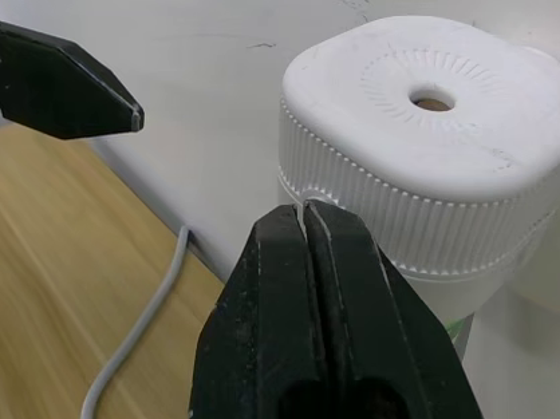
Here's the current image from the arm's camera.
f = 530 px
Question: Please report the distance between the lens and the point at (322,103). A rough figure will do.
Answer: ~0.11 m

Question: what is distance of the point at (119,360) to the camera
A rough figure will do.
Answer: ~0.34 m

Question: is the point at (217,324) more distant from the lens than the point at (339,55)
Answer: No

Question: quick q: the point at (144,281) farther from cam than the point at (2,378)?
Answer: Yes

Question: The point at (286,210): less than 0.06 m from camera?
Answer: No

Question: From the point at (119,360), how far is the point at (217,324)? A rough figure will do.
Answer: ~0.31 m

